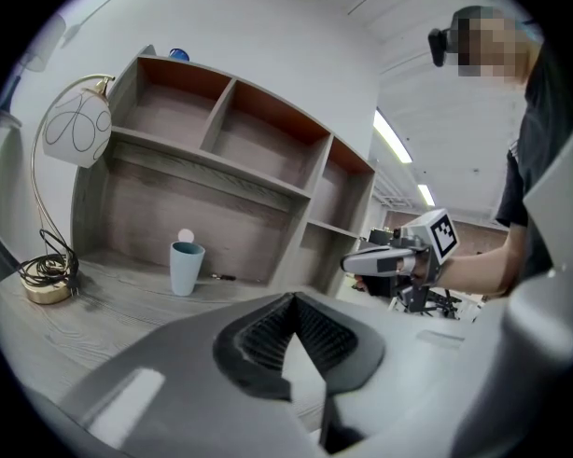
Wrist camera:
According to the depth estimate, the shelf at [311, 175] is 16.1 in from the camera.
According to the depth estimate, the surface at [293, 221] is 17.3 in from the camera.
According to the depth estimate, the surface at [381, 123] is 49.1 in from the camera.
